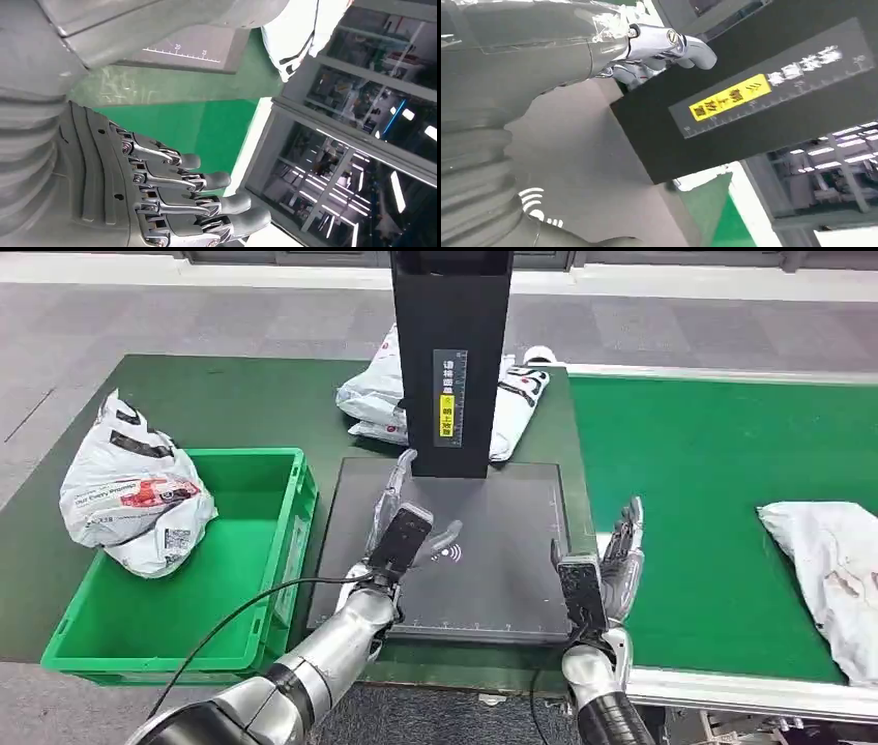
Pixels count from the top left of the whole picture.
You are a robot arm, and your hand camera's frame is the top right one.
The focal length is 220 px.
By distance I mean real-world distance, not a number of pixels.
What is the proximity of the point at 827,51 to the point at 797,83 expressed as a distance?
0.04 m

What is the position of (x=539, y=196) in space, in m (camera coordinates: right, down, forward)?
(-0.120, 0.070, 0.213)

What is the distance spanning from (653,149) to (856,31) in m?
0.25

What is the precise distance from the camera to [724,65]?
9.50 inches

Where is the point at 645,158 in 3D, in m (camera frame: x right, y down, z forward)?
(-0.026, 0.051, 0.334)

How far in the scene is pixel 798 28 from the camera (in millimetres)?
202

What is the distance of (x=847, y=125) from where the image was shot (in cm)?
20.8

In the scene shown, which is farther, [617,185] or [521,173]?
[617,185]

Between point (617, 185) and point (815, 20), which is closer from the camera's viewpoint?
point (815, 20)

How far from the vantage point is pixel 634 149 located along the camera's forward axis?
1.112 ft

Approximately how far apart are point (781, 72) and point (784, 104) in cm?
3.3

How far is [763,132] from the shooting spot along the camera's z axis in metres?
0.24

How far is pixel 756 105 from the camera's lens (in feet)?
0.78

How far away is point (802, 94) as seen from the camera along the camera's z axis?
0.22 meters

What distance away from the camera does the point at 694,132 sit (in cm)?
28.3

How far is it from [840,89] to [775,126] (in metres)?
0.07

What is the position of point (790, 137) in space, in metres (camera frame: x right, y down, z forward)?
(0.138, 0.014, 0.238)

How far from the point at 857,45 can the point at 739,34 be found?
10.0cm

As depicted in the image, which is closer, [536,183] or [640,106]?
[536,183]

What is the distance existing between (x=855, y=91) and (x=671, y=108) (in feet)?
0.61

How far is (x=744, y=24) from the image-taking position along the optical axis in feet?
0.73
